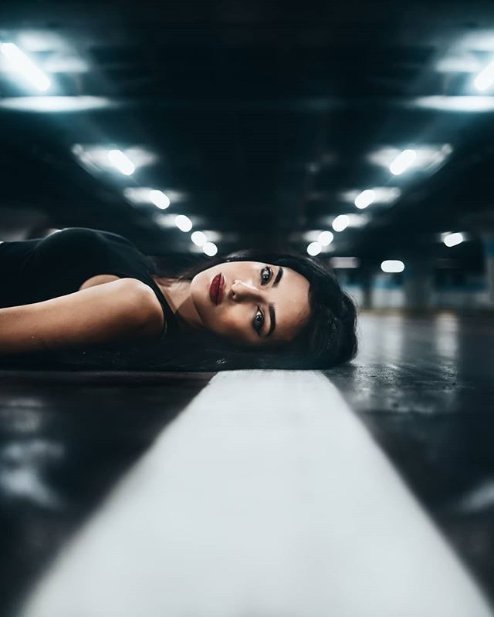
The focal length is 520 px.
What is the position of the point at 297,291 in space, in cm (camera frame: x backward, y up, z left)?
(-221, 7, -21)

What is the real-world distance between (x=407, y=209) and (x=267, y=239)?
6.46m

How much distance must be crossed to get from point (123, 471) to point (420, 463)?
0.55 metres

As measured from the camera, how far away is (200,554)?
2.02ft

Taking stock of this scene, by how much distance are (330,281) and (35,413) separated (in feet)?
4.63

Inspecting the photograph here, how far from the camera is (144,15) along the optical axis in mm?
5586

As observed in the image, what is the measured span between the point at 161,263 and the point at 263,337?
706mm

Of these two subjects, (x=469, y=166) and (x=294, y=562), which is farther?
(x=469, y=166)

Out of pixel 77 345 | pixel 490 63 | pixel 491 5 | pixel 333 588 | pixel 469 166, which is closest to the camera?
pixel 333 588

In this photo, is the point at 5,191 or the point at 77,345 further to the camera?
the point at 5,191

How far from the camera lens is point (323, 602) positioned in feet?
1.72

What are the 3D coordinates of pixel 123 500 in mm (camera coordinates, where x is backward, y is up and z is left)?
(-778, -286, 184)

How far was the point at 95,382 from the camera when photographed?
1.93 m

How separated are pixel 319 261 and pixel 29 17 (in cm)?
487

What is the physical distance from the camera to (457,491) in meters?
0.84

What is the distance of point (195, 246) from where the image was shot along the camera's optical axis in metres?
22.9

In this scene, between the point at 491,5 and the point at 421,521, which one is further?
the point at 491,5

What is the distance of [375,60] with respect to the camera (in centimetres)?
636

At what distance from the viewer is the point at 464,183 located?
11.8 metres

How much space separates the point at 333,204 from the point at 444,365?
1224 centimetres

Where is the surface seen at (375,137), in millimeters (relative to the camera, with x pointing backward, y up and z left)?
(-9117, 2976, -2237)

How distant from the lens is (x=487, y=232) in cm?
1780

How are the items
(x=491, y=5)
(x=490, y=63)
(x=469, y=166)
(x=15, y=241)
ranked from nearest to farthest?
(x=15, y=241) → (x=491, y=5) → (x=490, y=63) → (x=469, y=166)
